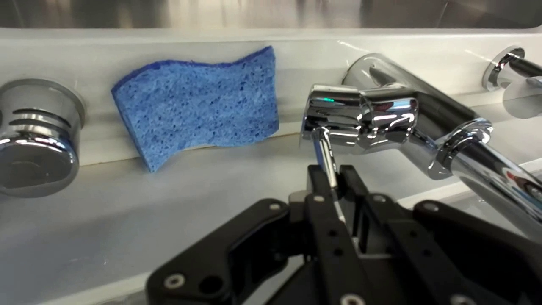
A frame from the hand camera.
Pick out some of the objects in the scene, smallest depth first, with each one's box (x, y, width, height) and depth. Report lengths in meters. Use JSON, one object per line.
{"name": "blue sponge", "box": [111, 47, 168, 125], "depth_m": 0.201}
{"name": "chrome faucet", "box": [301, 54, 241, 188], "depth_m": 0.212}
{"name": "chrome faucet", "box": [482, 46, 60, 73], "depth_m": 0.344}

